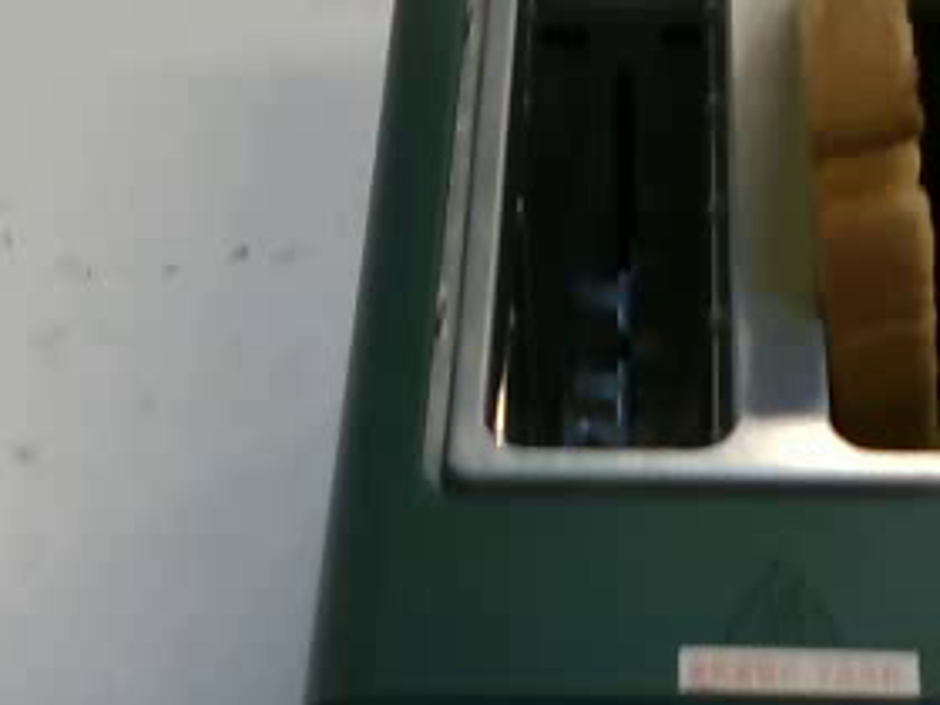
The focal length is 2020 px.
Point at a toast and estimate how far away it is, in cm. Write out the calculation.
Location: (861, 105)
Edges: (802, 86), (919, 78)
Span in the image = √((919 − 802)² + (86 − 78)²) = 117 px
True span ≈ 1.6 cm
Distance from the camera = focal length × true span ÷ span in the image = 2020 × 1.6 ÷ 117 = 27.6 cm
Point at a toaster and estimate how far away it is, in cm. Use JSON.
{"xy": [790, 538], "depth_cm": 27.0}
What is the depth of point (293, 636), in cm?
46.8
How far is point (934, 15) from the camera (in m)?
0.373
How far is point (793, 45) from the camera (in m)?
0.333
